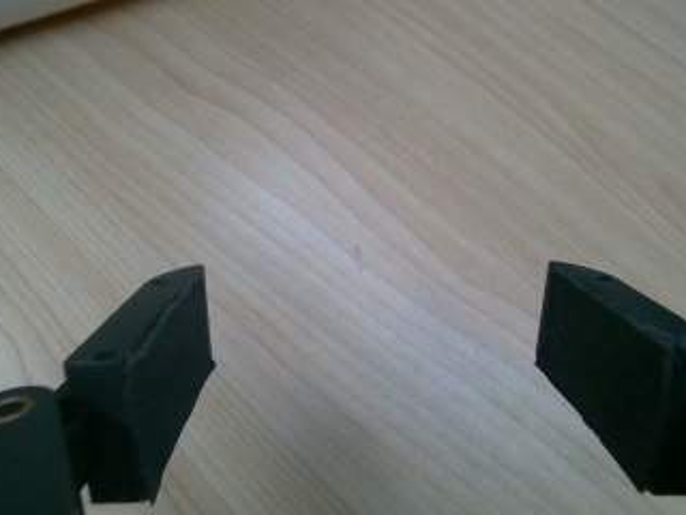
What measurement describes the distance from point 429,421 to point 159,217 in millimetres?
111

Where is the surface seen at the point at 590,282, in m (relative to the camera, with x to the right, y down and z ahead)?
(0.045, 0.004, 0.084)

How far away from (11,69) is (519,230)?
20.3cm

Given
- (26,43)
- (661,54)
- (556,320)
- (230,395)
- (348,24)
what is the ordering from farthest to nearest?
(661,54), (348,24), (26,43), (230,395), (556,320)

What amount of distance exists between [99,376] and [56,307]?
9.4 centimetres

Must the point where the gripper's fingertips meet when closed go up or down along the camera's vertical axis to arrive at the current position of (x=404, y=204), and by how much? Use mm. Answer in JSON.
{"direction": "up", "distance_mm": 27}

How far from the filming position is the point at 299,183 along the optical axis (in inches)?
6.86

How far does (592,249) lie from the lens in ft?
0.62

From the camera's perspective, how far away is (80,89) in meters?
0.17

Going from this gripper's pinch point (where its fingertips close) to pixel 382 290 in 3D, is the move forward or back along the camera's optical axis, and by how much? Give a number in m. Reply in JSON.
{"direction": "forward", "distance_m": 0.050}

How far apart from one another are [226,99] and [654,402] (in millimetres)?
171

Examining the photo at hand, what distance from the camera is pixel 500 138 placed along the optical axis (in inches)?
8.15

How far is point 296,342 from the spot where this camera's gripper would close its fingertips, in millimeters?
46

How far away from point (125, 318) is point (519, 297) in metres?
0.14

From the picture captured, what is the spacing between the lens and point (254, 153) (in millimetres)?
176

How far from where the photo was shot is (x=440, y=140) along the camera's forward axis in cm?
19.9

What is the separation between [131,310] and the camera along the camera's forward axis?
0.249ft

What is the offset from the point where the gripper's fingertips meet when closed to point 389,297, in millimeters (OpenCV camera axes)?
(9, 7, 49)

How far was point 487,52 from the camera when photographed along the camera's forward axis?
233 mm

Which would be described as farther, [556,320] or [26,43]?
[26,43]

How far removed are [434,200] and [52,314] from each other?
13.7 cm

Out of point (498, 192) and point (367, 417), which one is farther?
point (498, 192)

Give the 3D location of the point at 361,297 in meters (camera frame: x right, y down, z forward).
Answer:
(0.006, 0.013, 0.160)

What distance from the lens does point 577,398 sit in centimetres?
8.4

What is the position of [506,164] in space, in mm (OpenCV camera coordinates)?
(70, -40, 201)

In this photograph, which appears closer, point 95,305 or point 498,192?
point 95,305

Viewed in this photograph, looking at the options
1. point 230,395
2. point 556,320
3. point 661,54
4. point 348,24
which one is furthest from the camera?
point 661,54
